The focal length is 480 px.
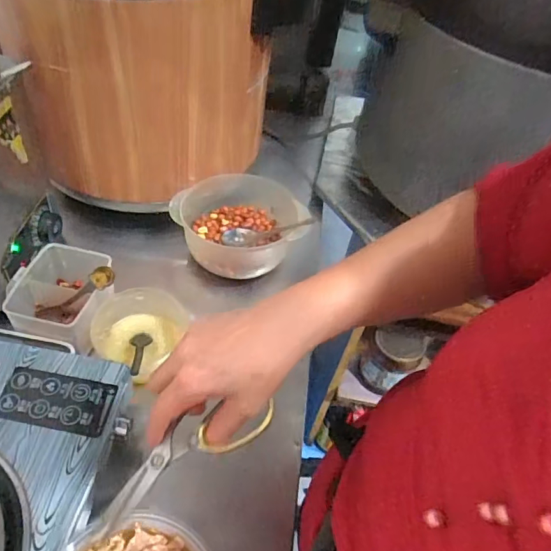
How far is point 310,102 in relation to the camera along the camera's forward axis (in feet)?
3.61

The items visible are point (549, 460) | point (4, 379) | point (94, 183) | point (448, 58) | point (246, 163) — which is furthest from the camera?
point (246, 163)

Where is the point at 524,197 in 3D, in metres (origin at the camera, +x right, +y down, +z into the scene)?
(0.162, -0.050, 0.347)

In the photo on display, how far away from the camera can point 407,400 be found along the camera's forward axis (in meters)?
0.32

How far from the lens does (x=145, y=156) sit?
2.243ft

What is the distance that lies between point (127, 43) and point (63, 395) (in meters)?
0.39

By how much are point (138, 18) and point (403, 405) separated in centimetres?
46.8

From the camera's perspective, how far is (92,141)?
2.115 ft

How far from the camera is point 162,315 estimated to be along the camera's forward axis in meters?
0.61

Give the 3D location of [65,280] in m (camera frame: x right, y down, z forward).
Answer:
(-0.280, 0.007, 0.612)

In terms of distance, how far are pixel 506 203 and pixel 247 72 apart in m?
0.42

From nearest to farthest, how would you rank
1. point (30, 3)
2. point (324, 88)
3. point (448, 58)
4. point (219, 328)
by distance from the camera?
point (219, 328)
point (30, 3)
point (448, 58)
point (324, 88)

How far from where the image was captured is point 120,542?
0.38m

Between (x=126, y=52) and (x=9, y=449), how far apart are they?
1.449 feet

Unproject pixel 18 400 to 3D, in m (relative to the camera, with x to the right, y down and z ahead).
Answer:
(-0.258, 0.126, 0.449)

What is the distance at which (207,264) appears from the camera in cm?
66.0

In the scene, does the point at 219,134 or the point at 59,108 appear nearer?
the point at 59,108

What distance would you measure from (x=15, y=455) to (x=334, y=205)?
58.6 cm

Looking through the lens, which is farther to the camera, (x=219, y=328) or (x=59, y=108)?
(x=59, y=108)

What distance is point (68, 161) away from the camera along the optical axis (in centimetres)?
67.6

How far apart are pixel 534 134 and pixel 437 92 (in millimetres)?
126

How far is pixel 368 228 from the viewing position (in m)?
0.75

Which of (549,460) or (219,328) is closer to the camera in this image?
(549,460)
